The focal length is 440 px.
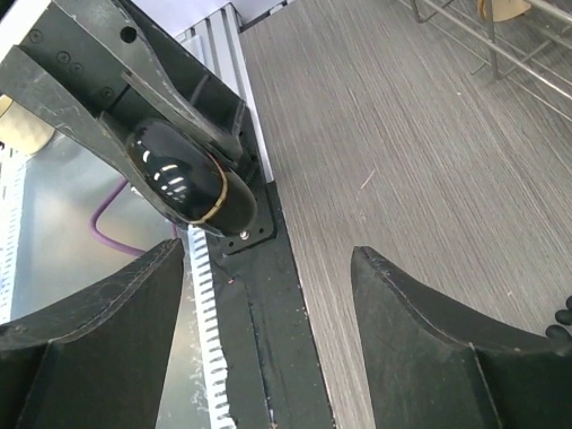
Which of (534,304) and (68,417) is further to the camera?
(534,304)

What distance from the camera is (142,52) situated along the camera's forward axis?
18.6cm

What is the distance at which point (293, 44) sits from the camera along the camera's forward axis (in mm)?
577

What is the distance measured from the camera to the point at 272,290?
18.09 inches

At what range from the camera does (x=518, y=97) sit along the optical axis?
41.3 centimetres

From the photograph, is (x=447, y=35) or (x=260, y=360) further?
(x=447, y=35)

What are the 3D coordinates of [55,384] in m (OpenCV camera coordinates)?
(-0.033, 0.024, 0.062)

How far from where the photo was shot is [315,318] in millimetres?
430

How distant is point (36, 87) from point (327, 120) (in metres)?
0.35

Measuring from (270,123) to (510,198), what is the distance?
11.23 inches

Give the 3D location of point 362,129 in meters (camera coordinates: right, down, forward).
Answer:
(0.083, -0.093, 0.480)

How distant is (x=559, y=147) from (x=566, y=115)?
0.03 m

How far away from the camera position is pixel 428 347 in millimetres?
78

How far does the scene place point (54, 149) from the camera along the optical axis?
2.494 ft

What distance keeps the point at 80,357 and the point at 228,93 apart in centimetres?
17.9

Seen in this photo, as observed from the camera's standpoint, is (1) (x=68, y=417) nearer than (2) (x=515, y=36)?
Yes

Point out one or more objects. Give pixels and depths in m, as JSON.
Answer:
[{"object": "glossy black charging case", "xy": [179, 175], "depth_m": 0.144}]

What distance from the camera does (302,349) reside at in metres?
0.42
